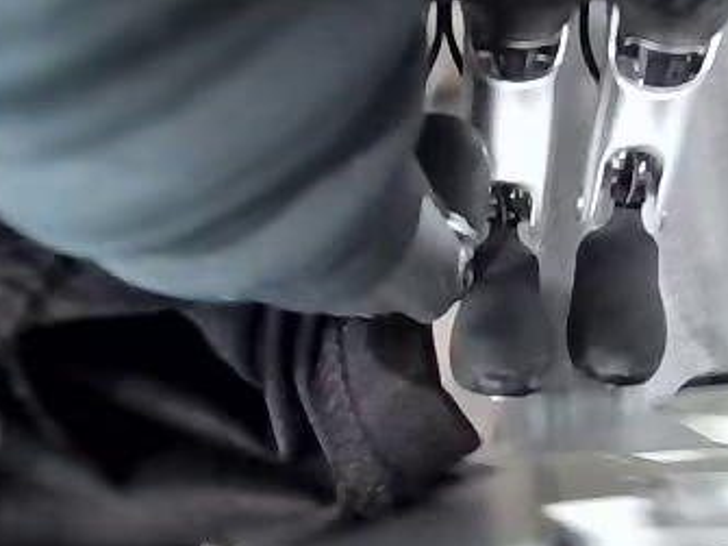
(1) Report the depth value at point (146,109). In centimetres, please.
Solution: 5.7
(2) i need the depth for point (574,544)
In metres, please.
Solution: 0.095
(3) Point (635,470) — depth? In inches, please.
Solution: 4.1
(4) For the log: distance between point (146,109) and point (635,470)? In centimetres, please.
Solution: 9.2
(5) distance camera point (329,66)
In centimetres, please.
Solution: 6.0
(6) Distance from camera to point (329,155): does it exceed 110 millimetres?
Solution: Nope
